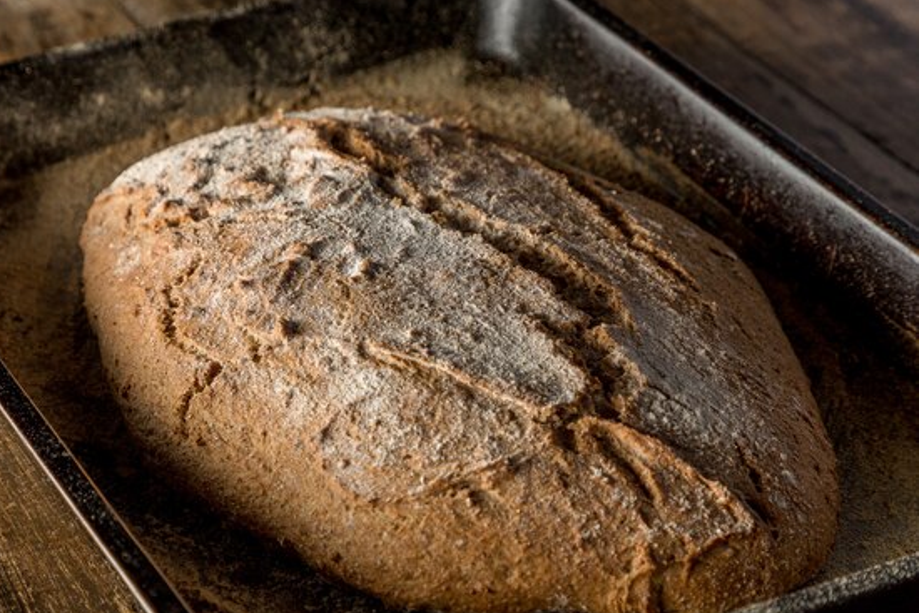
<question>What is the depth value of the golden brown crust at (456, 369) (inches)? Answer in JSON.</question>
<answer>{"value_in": 21.8}</answer>
